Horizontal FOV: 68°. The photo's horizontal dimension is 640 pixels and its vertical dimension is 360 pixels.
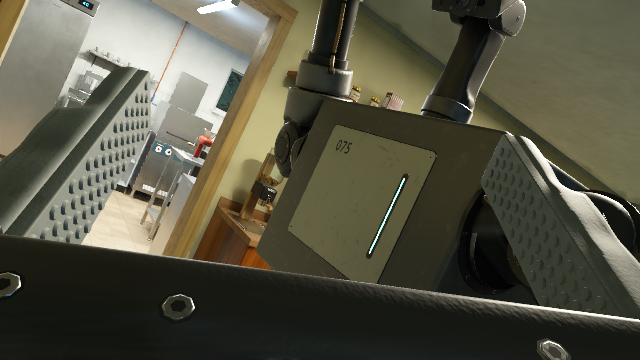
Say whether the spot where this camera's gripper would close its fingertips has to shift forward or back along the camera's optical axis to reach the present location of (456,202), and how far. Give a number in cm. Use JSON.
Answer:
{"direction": "forward", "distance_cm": 30.1}

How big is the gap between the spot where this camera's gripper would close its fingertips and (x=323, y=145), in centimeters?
53.4

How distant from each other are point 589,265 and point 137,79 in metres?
0.124

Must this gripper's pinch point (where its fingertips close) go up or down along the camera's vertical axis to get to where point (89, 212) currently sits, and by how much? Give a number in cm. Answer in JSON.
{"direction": "down", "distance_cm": 2.3}

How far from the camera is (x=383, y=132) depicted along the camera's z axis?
0.583 metres

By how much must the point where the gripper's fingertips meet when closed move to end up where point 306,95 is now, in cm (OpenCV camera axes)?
(-2.5, -12.2, 61.7)

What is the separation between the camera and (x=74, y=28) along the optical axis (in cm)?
516.3

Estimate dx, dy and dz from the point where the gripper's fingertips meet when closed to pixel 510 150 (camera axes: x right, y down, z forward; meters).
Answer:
(0.056, 0.007, -0.007)

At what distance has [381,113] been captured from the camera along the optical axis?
0.600 m

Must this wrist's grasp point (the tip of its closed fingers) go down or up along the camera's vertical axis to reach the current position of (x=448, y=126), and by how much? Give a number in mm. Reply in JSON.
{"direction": "up", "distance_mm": 40}

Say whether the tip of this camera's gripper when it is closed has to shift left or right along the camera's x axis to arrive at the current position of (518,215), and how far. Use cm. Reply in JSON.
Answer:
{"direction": "right", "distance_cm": 5.4}

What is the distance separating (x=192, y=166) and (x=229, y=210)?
363.7 cm

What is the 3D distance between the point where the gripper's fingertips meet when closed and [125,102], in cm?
6.1

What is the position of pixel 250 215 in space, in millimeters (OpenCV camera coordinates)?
(-406, 207, 2755)

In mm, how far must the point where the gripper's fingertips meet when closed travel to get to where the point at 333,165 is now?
491

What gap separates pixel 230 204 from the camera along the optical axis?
2.874m

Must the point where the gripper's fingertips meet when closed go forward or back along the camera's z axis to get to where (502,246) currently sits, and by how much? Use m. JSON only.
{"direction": "forward", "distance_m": 0.274}

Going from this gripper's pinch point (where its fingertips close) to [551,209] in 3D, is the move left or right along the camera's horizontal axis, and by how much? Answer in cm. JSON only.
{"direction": "right", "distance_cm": 5.7}

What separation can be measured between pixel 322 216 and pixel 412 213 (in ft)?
0.517

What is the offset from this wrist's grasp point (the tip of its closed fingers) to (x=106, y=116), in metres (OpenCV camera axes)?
(-0.055, 0.001, -0.037)
